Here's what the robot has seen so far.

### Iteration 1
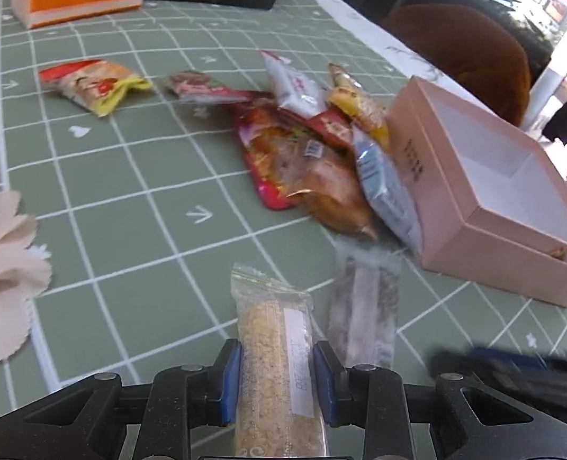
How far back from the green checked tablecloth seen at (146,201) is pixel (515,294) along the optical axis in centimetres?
7.0 cm

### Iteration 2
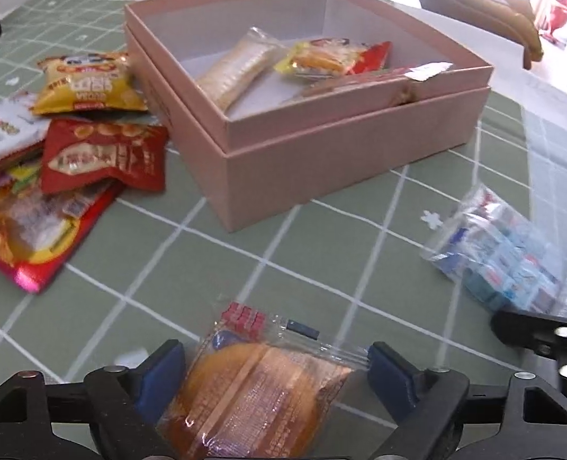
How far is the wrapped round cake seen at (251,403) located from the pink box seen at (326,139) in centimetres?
12.7 cm
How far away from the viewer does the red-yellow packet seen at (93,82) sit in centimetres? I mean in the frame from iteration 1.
26.8 cm

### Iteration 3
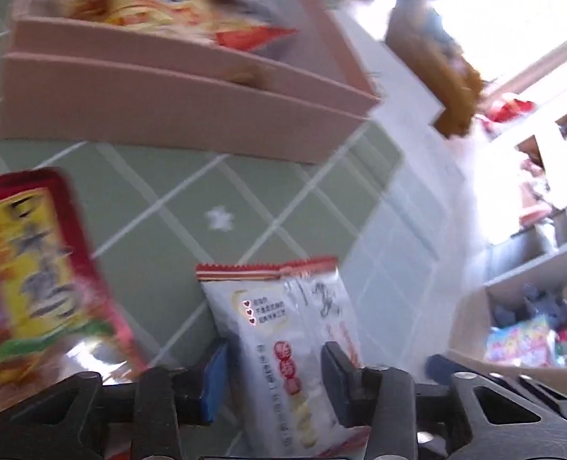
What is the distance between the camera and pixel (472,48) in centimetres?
355.4 cm
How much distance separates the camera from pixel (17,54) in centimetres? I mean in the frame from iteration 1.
29.2 cm
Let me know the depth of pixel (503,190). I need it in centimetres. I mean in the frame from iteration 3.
299.6 cm
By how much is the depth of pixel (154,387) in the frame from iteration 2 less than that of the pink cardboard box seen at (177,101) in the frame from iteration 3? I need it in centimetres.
5.5 cm
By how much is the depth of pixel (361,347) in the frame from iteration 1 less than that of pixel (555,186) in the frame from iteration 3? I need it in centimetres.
226.3 cm
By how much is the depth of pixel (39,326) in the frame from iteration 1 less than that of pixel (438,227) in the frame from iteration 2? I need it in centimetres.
6.1 cm
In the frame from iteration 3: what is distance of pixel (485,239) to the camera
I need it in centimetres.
246.1 cm
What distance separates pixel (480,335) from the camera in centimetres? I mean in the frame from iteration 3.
191.0 cm
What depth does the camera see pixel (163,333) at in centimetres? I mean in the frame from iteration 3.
15.2 cm
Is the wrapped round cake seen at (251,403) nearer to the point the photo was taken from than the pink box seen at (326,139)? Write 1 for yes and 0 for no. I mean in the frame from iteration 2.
1
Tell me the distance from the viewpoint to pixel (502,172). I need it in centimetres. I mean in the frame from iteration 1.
44.4 cm
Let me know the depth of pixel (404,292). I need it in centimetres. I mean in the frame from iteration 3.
26.4 cm
